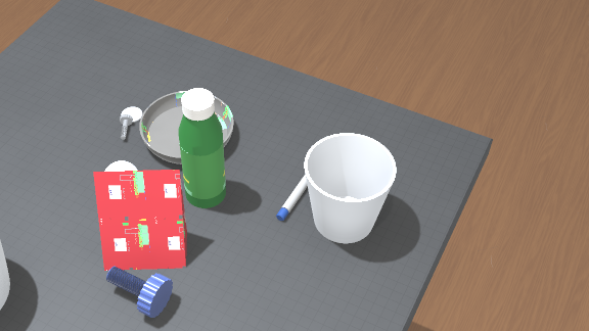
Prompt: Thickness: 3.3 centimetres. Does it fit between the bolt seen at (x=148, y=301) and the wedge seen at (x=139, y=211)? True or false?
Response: false

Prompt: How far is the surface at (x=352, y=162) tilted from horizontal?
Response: approx. 81°

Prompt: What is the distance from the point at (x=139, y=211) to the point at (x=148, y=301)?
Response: approx. 8.7 centimetres

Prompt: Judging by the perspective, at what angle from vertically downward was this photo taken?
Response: approx. 41°

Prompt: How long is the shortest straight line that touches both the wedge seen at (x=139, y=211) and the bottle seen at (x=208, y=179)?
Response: approx. 3.2 centimetres

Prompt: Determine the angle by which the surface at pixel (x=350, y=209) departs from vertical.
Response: approx. 9°

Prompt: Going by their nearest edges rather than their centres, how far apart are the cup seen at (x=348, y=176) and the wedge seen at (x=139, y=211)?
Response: approx. 11.6 centimetres

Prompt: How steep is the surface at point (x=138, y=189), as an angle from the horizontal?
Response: approx. 66°

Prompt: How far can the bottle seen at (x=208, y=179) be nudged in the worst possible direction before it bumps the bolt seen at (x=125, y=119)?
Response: approx. 9.5 centimetres

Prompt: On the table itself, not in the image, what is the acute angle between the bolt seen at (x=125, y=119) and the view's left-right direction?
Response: approx. 89°

